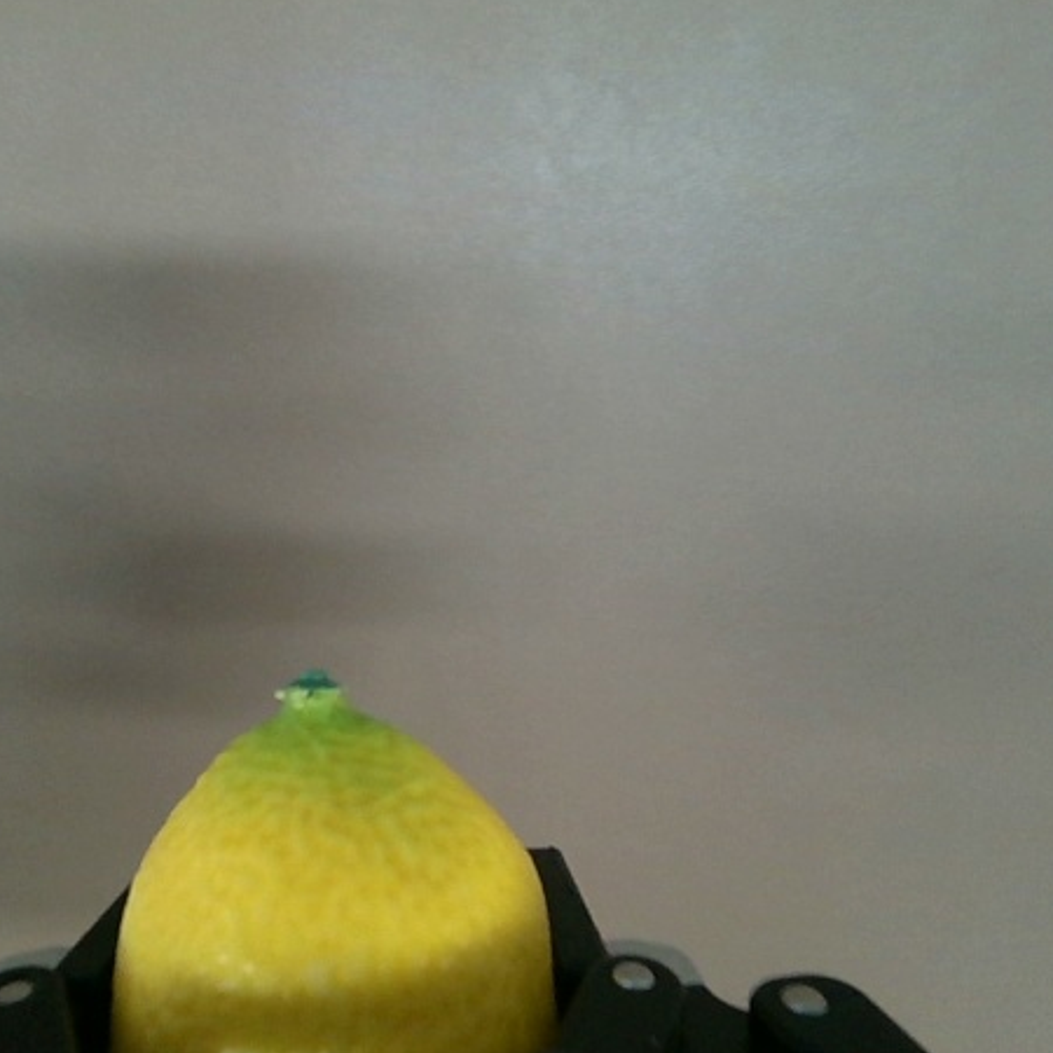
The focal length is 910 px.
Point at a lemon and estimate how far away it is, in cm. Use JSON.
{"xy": [335, 944], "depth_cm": 10.1}
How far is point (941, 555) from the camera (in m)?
0.341
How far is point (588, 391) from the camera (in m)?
0.320
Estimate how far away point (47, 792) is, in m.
0.372
